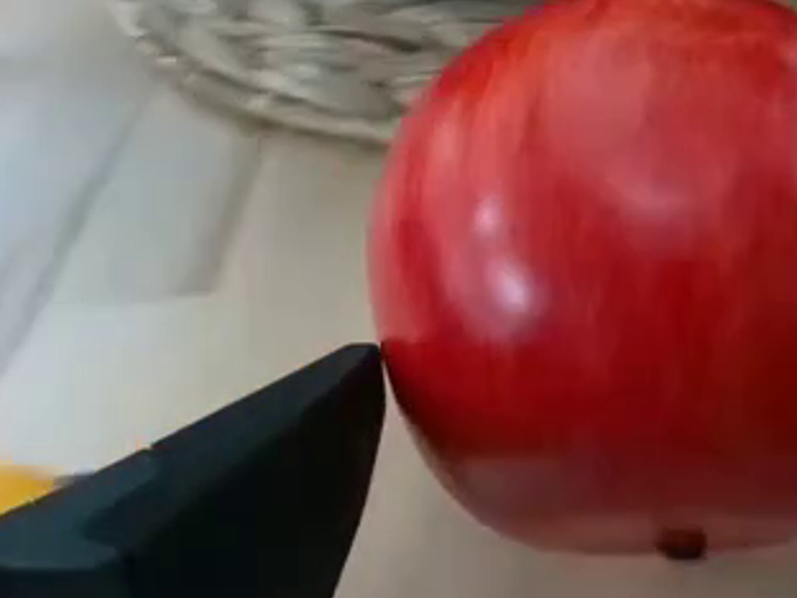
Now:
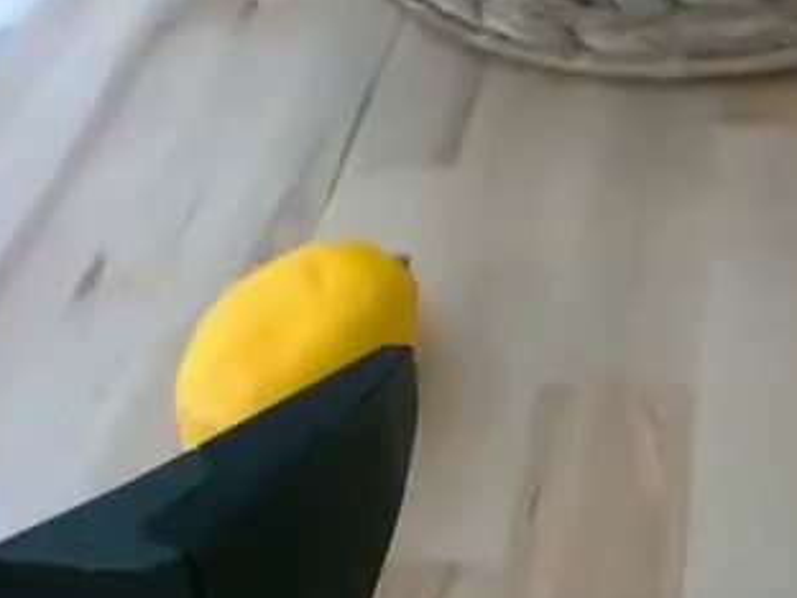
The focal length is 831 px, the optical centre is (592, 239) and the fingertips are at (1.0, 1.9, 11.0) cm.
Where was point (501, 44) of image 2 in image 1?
[287, 109]
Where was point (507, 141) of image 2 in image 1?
[289, 247]
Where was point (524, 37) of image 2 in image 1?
[319, 97]
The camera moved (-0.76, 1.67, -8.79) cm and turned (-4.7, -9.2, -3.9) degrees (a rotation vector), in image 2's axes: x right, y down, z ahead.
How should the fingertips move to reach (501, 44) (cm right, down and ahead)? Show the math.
In image 1: (287, 109)
Lens distortion: small
Corrected for the turn = (287, 109) rotated by (4.7, 9.2, 3.9) degrees = (439, 30)
Parallax in x = 439 - 501 = -62 px
Pixels from centre = 439 - 592 = -153 px
Depth = (focal length · move right - pixels from centre · move ahead) / parallax = (831 · (-0.76) - (-153) · (-8.79)) / (-62) = (-631.56 - 1344.87) / (-62) = -1976.43 / (-62) = 31.9 cm
Right of the camera = (x - centre x) · depth / focal length = (501 - 592) · 31.9 / 831 = -3.5 cm
Down from the camera = (y - centre y) · depth / focal length = (44 - 239) · 31.9 / 831 = -7.5 cm
From the fingertips = (right, down, depth) - fingertips = (-3.5, -7.5, 31.9) - (1.0, 1.9, 11.0) = (-4.5, -9.4, 20.9) cm
Would closing now pinch that exact spot? no
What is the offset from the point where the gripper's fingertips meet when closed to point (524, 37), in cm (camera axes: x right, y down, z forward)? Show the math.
In image 1: (319, 97)
Lens distortion: small
Corrected for the turn = (319, 97) rotated by (4.7, 9.2, 3.9) degrees = (469, 19)
Parallax in x = 469 - 524 = -55 px
Pixels from centre = 469 - 592 = -123 px
Depth = (focal length · move right - pixels from centre · move ahead) / parallax = (831 · (-0.76) - (-123) · (-8.79)) / (-55) = (-631.56 - 1081.17) / (-55) = -1712.73 / (-55) = 31.1 cm
Right of the camera = (x - centre x) · depth / focal length = (524 - 592) · 31.1 / 831 = -2.5 cm
Down from the camera = (y - centre y) · depth / focal length = (37 - 239) · 31.1 / 831 = -7.6 cm
From the fingertips = (right, down, depth) - fingertips = (-2.5, -7.6, 31.1) - (1.0, 1.9, 11.0) = (-3.5, -9.5, 20.1) cm
Would closing now pinch that exact spot? no
